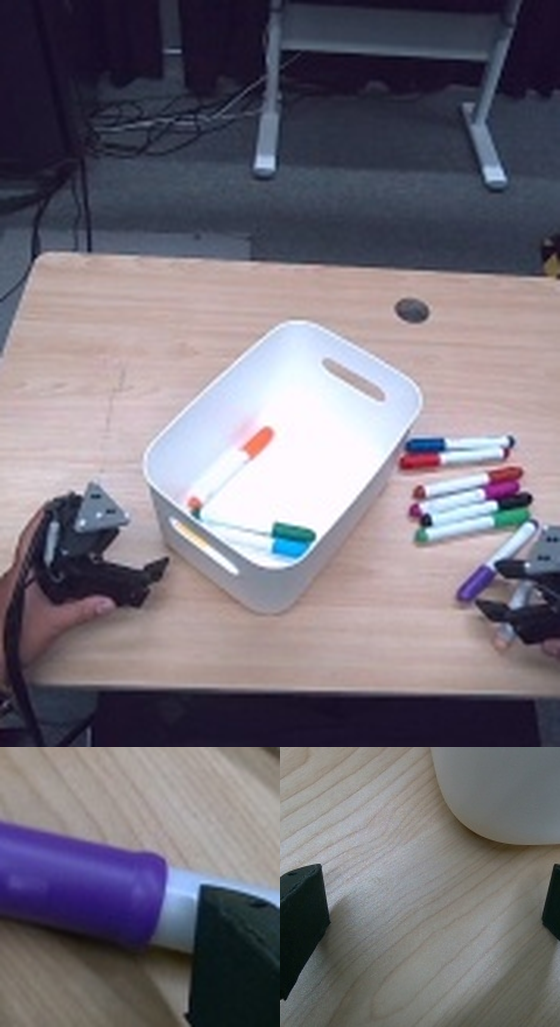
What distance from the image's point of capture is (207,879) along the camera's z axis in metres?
0.105

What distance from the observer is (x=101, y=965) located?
118 mm

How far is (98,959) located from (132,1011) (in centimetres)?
1.1

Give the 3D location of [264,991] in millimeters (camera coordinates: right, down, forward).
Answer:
(14, 12, 79)

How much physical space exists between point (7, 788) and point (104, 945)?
0.126 ft

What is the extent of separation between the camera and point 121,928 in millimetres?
111

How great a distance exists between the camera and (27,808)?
126 millimetres

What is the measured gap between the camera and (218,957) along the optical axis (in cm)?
8.9

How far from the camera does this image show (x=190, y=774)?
0.452 ft

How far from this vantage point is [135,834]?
5.11 inches

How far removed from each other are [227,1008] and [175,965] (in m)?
0.035

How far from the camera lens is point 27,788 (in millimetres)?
128

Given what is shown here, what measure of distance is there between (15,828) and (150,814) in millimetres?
32

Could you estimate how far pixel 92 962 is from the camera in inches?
4.64

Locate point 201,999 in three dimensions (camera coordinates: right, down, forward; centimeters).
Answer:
(0.8, 1.6, 9.4)

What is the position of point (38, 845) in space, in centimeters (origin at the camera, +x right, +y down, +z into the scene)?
(-1.8, -0.7, 10.9)

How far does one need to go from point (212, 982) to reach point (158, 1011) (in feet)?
0.099
